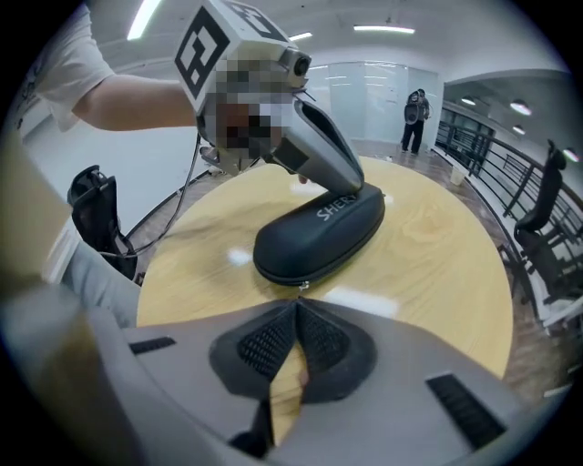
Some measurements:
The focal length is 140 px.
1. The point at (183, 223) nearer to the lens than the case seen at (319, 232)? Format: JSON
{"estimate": false}
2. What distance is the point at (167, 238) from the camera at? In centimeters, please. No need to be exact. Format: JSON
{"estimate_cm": 22}
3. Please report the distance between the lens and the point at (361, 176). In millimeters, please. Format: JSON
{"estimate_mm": 113}
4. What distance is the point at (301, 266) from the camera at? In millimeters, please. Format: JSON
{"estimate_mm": 111}
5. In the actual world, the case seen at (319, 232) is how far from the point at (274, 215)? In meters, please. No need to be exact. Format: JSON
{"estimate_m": 0.12}
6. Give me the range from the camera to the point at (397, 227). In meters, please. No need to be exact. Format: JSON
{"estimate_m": 0.16}
